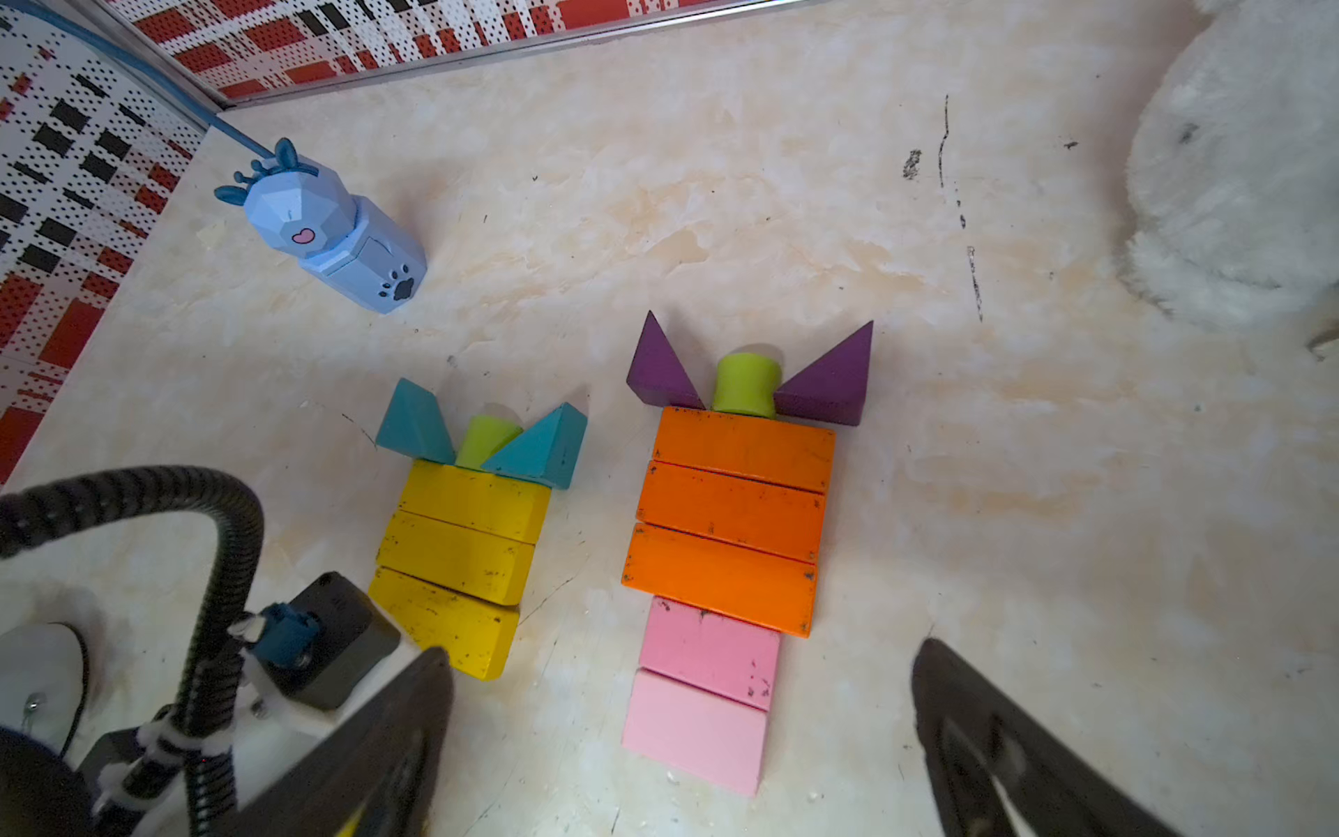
Q: how long the orange carrot is? Round it.
A: 9 centimeters
Q: camera to the pink bars distance pls
Round it.
A: 20 centimeters
Q: How far is the orange carrot from where the picture was taken? Round it.
A: 22 centimeters
